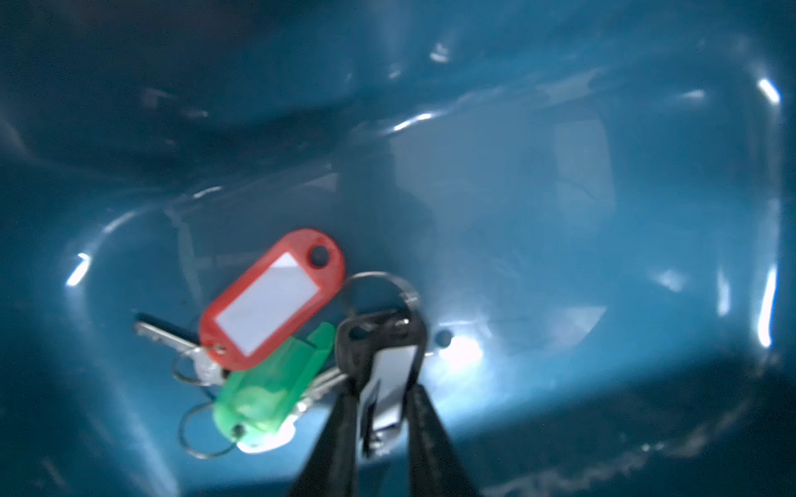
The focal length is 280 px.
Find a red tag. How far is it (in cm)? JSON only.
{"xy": [283, 290], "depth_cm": 7.9}
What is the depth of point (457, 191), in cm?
8.2
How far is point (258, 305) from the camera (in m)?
0.079
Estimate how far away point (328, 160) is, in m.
0.077
